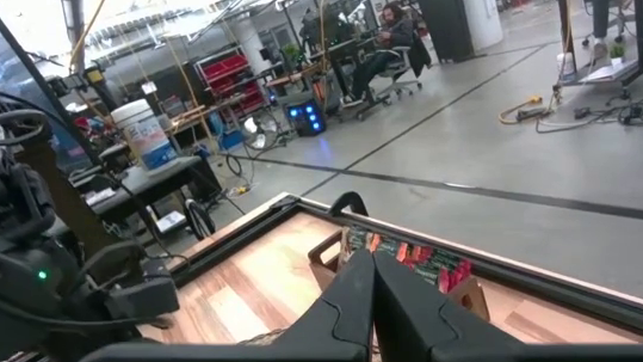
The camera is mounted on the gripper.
(1) how far away is the spot at pixel <568, 289> from the camera in this shot
Use a full sentence.
Solution: Along the camera's viewing axis, the spot at pixel <568, 289> is 1.3 ft out.
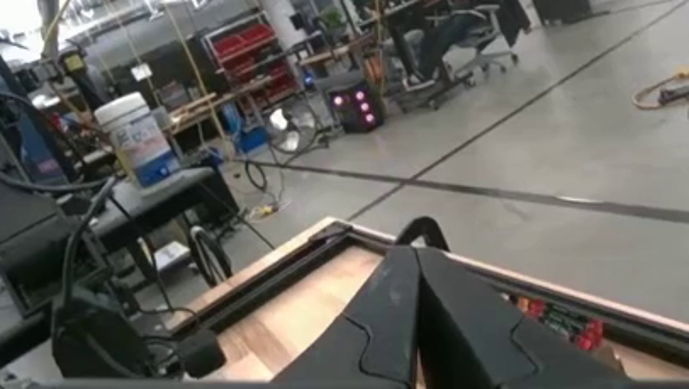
(2) how far away is the spot at pixel <97, 4> from the camera in this shot
Use a full sentence.
Solution: Along the camera's viewing axis, the spot at pixel <97, 4> is 15.1 ft out.
